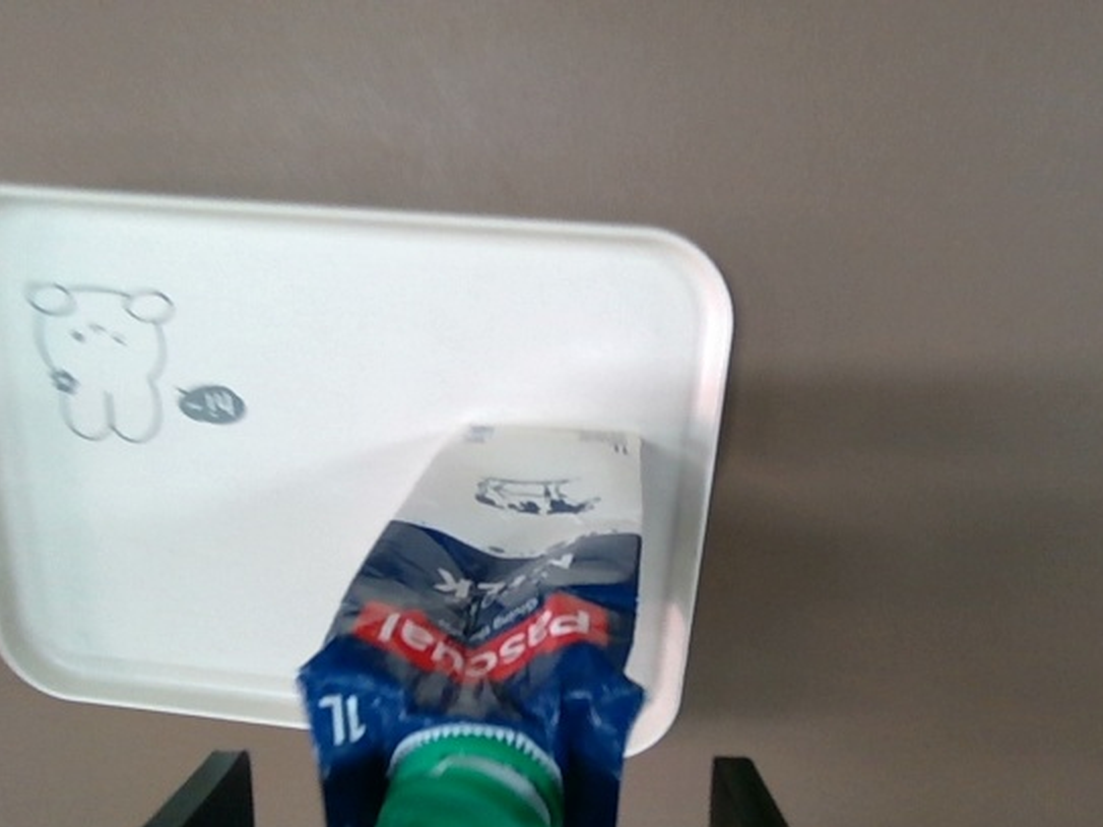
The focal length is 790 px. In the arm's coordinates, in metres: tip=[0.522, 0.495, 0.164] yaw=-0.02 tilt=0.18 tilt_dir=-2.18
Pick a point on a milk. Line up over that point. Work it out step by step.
Milk: pixel (488, 700)
Spot straight below the gripper: (489, 777)
Error right in the image ≈ 0.001 m
Error up in the image ≈ 0.025 m
Image right, in the arm's axes = (cos(yaw), sin(yaw)) = (cos(-0.02), sin(-0.02)) = (1.000, -0.020)
Image up, in the arm's axes = (-sin(yaw), cos(yaw)) = (0.020, 1.000)
Move = error right · image right + error up · image up = 0.001 · (1.000, -0.020) + 0.025 · (0.020, 1.000) = (0.002, 0.025) m
Target = tip + move = (0.522, 0.495) + (0.002, 0.025) = (0.524, 0.520) m
Length of the move = √(0.002² + 0.025²) = 0.025 m
Lined up already (within 0.02 m)? 0.025 ≥ 0.02, so no
